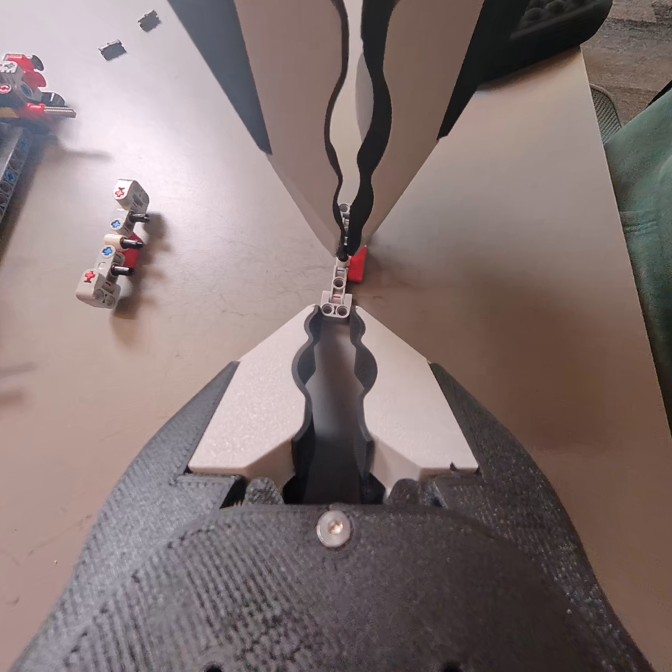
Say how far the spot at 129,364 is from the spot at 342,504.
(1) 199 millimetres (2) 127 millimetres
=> (2) 127 millimetres
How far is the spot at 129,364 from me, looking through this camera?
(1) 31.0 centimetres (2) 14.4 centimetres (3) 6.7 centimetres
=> (2) 14.4 centimetres
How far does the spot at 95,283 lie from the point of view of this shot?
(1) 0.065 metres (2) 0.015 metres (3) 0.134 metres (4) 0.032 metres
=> (3) 0.134 metres
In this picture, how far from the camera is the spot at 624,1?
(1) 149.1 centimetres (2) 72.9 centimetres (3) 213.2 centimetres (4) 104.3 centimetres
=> (1) 149.1 centimetres
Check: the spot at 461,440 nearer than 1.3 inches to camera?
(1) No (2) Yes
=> (1) No
